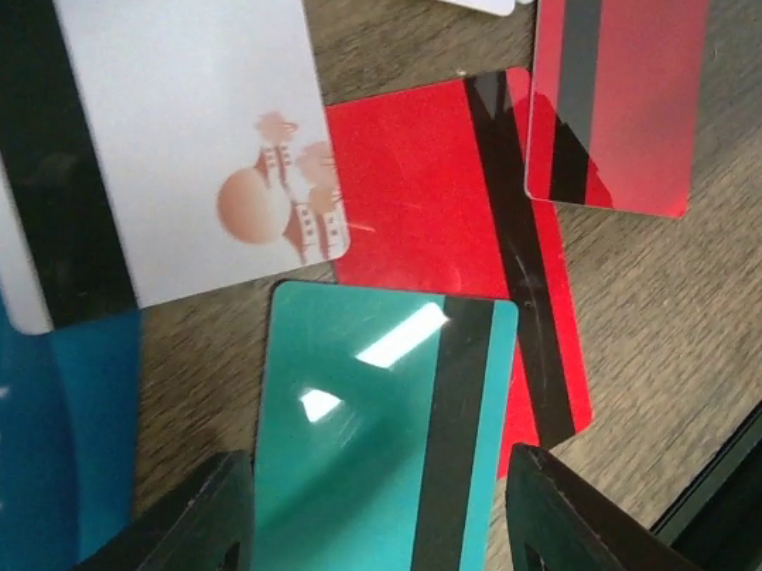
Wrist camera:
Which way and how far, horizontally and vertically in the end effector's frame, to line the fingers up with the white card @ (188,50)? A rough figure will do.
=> Move the gripper 3 cm left and 7 cm up.
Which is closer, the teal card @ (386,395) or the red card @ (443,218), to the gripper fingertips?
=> the teal card
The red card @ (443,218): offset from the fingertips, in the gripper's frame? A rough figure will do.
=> The TCP reaches the red card @ (443,218) after a tool-frame translation of 1 cm right, 4 cm up and 3 cm forward.
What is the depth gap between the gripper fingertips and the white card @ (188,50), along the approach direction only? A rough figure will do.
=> About 2 cm, forward only.
